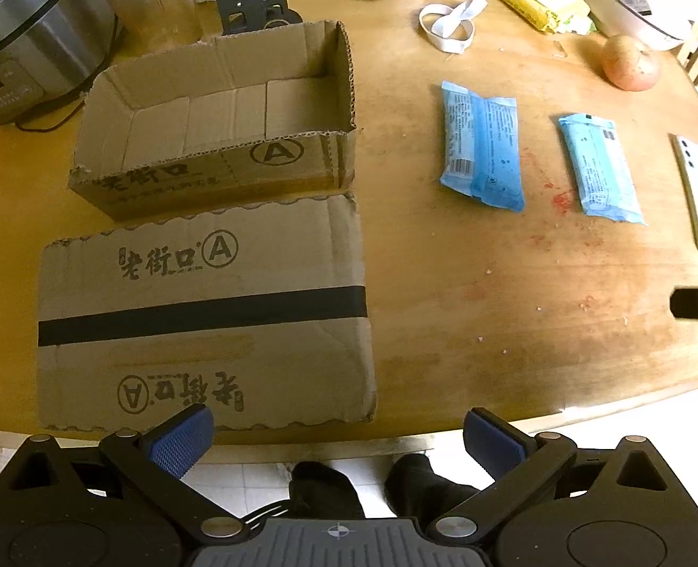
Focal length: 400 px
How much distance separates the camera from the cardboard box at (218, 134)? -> 31.9 cm
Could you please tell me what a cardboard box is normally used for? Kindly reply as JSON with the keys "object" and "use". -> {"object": "cardboard box", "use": "packing, storing and shipping goods"}
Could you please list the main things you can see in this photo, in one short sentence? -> I can see cardboard boxes, two blue and white packets, a round reddish fruit, a white strap and a yellow packet on a wooden table, with a gripper in front.
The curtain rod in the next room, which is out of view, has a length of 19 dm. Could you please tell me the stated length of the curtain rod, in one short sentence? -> The curtain rod is 19 dm long.
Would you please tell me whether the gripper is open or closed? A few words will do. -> The gripper is open.
